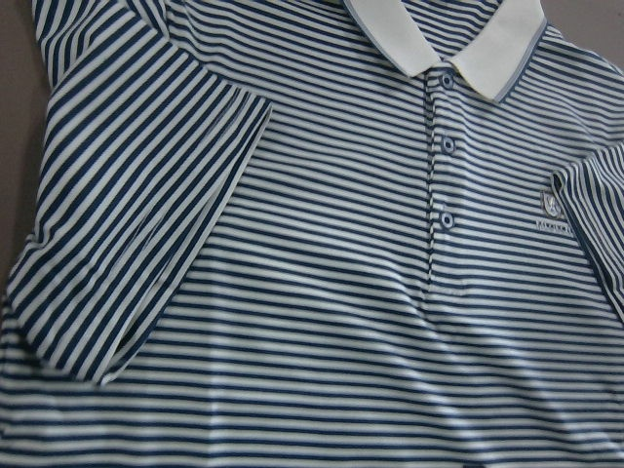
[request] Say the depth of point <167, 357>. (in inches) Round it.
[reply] About 8 in.
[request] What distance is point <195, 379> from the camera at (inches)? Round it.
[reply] Depth: 8 in.
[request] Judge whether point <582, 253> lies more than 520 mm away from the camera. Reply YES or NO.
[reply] NO
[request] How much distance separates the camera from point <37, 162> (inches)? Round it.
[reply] It's roughly 8 in from the lens.
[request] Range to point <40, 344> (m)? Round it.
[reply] It's 0.19 m away.
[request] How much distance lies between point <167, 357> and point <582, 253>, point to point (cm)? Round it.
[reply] About 29 cm.
